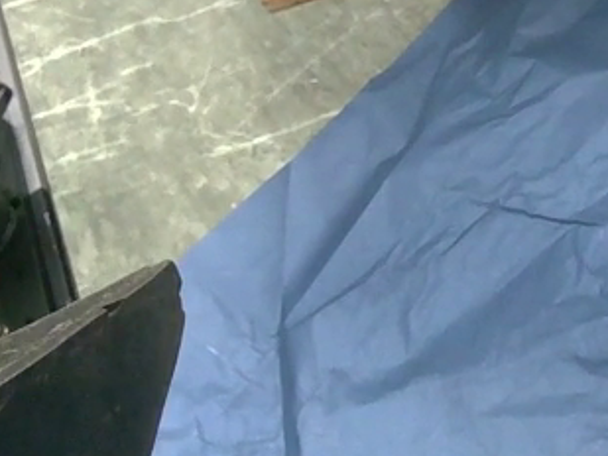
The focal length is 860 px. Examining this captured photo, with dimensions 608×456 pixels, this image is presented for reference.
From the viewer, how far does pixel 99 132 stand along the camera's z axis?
64.6 centimetres

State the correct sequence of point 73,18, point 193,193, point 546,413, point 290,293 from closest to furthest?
point 546,413 < point 290,293 < point 193,193 < point 73,18

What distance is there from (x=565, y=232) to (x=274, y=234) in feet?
0.59

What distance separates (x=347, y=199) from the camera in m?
0.51

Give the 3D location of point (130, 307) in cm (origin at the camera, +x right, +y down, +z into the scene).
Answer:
(-2.5, 1.2, 13.3)

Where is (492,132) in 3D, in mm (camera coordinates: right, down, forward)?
(104, -52, 459)

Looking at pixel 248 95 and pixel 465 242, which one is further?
pixel 248 95

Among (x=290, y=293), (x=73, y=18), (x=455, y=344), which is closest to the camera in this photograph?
(x=455, y=344)

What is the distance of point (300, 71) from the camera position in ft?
1.92

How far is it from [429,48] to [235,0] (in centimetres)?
18.1

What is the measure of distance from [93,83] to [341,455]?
1.190 feet

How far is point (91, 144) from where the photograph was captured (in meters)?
0.64

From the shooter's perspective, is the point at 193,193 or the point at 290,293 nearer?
the point at 290,293

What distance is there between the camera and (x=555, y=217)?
1.411 feet

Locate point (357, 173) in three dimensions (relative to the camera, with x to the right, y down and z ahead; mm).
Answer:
(33, -33, 513)

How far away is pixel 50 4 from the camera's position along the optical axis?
0.74m

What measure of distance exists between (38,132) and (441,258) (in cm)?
36.0

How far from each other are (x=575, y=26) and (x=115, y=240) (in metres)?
0.33

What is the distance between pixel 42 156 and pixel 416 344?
0.34 meters

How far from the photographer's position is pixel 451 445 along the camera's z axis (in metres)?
0.43

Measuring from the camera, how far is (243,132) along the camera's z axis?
0.58 m

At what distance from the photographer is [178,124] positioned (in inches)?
24.18
